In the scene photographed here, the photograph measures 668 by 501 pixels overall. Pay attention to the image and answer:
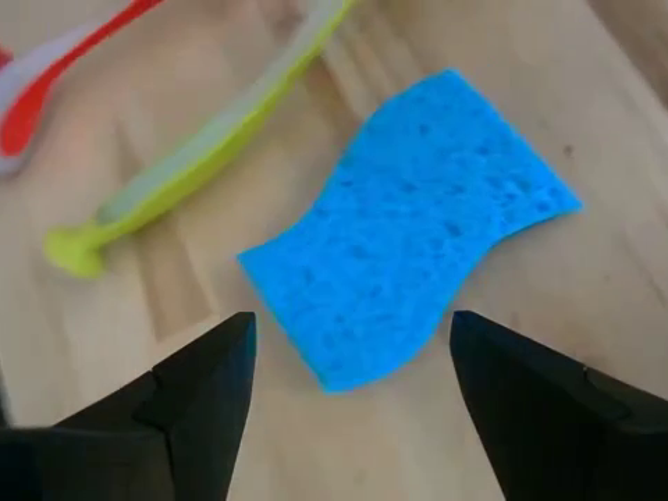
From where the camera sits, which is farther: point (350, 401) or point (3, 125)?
point (3, 125)

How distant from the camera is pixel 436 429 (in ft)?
0.528

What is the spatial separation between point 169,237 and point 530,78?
0.161 m

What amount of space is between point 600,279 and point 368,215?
7.9 cm

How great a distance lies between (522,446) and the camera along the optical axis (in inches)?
3.06

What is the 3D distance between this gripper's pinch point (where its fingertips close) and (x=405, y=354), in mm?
51

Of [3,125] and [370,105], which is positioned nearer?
[370,105]

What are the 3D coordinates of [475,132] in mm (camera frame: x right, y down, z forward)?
(46, -39, 149)

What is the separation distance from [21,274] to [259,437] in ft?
0.519

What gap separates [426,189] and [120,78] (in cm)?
16.9

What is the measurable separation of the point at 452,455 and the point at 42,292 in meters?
0.210

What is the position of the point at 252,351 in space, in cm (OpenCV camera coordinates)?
(-1.8, 2.2, 10.0)

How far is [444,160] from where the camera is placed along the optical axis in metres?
0.152

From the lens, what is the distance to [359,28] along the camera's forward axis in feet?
0.604

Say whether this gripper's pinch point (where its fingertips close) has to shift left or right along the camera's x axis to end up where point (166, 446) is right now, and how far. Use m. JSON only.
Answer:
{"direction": "left", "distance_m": 0.028}

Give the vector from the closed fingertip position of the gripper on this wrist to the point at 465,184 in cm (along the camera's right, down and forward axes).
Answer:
(3.7, -4.0, 4.0)

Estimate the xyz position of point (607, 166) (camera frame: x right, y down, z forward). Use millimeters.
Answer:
(90, -28, 152)

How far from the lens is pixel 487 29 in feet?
0.551

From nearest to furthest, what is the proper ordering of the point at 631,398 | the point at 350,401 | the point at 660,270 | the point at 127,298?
the point at 631,398 < the point at 660,270 < the point at 350,401 < the point at 127,298

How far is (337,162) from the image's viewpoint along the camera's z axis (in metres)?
0.182

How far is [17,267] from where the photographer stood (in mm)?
234

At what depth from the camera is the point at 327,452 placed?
172 millimetres

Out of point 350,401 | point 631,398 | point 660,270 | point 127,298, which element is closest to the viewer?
point 631,398

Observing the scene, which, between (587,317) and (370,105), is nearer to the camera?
(587,317)

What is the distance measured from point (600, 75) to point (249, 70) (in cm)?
13.7

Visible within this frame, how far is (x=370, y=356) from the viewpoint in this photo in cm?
15.6

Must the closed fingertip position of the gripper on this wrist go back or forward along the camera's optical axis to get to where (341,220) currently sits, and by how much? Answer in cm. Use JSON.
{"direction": "forward", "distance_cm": 5.2}
